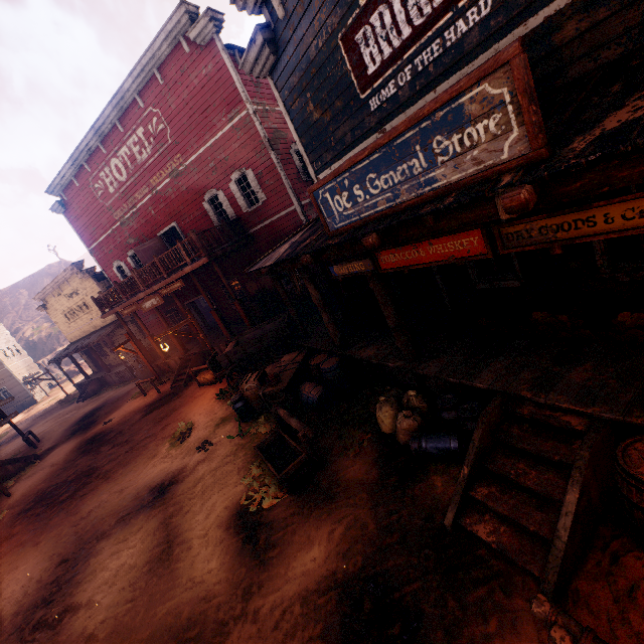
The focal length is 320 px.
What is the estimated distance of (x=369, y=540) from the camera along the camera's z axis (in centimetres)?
457

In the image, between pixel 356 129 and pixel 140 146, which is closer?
pixel 356 129

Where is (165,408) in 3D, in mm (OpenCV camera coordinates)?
(-6879, 3782, 14156)

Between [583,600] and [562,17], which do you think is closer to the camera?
[583,600]

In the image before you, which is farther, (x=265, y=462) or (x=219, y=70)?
(x=219, y=70)

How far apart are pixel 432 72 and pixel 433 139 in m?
2.50

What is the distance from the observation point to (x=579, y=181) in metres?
2.53

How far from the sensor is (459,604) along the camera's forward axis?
11.4 ft

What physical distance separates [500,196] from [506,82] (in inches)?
34.9

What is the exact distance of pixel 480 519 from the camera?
396 centimetres

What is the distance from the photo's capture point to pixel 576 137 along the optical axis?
2617 millimetres

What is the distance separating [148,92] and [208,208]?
17.3 feet

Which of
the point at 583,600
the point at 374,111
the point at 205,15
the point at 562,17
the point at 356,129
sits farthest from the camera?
the point at 205,15

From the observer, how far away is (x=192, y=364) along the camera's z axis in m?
16.2

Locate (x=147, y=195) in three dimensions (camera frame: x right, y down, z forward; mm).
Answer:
(-9226, -6673, 17016)

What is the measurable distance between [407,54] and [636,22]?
2.84 meters

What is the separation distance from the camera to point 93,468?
11.7 metres

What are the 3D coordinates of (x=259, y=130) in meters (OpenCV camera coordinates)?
(-2.51, -7.66, 12.87)

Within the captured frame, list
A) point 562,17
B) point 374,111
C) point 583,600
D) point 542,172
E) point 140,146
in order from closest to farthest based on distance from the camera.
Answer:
point 542,172
point 583,600
point 562,17
point 374,111
point 140,146

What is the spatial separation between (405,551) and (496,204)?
4331 mm

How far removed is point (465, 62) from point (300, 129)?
171 inches

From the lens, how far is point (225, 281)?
13867 millimetres

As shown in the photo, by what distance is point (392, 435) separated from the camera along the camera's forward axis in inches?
244
